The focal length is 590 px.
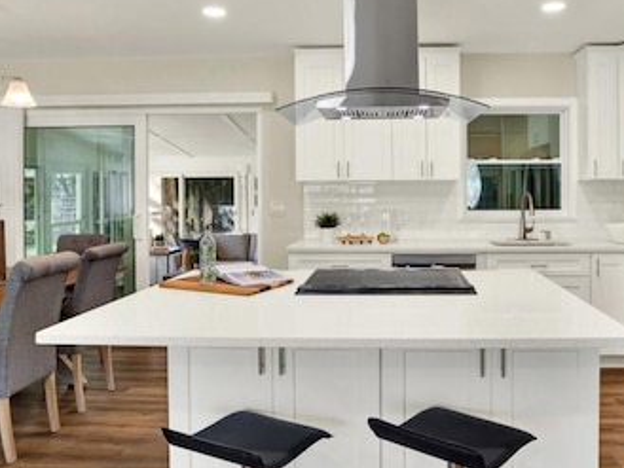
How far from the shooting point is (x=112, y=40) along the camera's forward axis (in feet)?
14.9

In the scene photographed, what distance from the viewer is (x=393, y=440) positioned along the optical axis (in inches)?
65.2

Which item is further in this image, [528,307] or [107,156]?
[107,156]

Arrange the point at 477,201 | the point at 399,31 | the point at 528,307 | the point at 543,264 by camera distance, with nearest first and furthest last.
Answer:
1. the point at 528,307
2. the point at 399,31
3. the point at 543,264
4. the point at 477,201

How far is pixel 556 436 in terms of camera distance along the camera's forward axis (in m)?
2.02

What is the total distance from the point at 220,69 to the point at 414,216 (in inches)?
80.8

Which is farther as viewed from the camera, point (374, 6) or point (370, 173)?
point (370, 173)

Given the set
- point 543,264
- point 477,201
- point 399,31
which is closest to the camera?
point 399,31

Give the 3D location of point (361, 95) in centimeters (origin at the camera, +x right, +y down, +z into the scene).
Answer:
(22, -61, 254)

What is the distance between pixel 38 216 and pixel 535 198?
432 cm

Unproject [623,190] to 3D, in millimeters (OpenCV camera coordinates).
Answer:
(2533, -353, 4547)

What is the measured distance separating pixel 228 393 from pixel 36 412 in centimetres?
218

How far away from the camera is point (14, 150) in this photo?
5409 mm

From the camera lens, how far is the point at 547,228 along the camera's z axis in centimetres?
468

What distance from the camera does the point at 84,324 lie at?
194cm

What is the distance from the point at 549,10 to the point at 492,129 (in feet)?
4.63

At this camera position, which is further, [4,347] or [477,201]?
[477,201]

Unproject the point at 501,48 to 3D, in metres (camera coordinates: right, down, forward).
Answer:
(1.51, -1.48, 4.48)

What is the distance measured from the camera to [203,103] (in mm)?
5061

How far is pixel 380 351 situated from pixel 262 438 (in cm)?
52

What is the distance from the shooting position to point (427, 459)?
6.86 ft

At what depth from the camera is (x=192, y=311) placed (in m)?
2.12

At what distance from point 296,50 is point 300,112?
1.95 m
